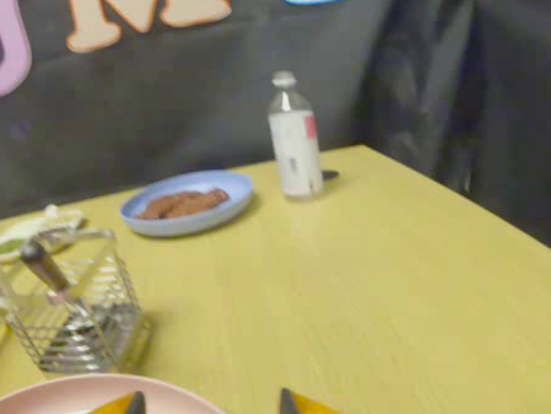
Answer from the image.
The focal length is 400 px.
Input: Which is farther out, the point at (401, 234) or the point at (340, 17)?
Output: the point at (340, 17)
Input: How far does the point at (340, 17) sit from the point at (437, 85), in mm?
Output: about 282 millimeters
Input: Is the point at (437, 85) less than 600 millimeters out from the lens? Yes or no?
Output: no
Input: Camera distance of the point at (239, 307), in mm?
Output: about 370 millimeters
